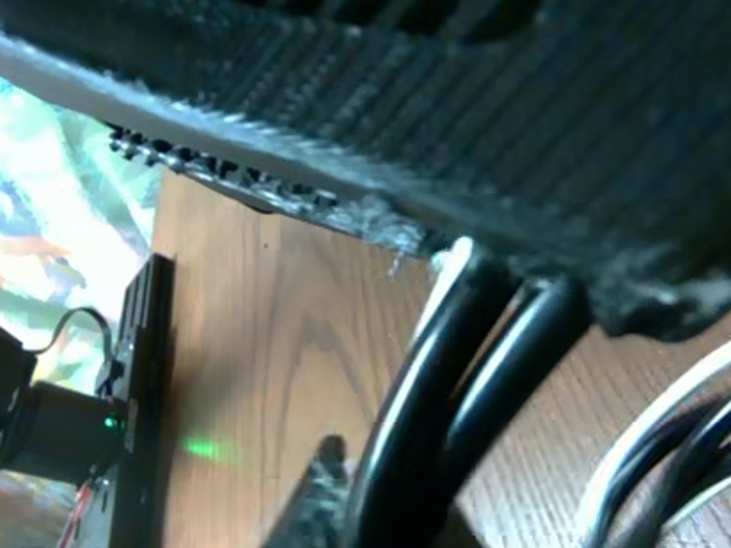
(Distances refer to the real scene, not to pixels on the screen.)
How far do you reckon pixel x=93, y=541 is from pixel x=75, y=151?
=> approx. 68.7cm
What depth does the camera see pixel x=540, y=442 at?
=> approx. 19.3cm
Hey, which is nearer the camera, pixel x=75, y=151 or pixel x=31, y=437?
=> pixel x=31, y=437
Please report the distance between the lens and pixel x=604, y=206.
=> approx. 3.0cm
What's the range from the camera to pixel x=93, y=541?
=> approx. 35.7cm
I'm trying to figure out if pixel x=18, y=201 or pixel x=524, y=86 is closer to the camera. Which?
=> pixel x=524, y=86
